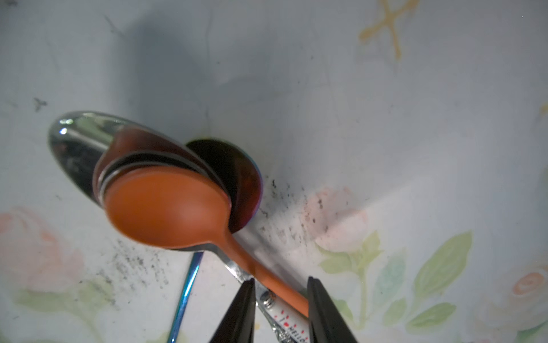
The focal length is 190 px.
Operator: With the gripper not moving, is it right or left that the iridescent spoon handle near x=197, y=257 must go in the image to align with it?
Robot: Right.
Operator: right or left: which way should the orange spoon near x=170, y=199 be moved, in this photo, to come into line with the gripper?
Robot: Right.
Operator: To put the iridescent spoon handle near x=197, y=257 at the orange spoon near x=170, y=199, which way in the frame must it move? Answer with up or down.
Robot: Up.
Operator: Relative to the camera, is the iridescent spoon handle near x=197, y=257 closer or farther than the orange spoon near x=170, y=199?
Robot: Farther.
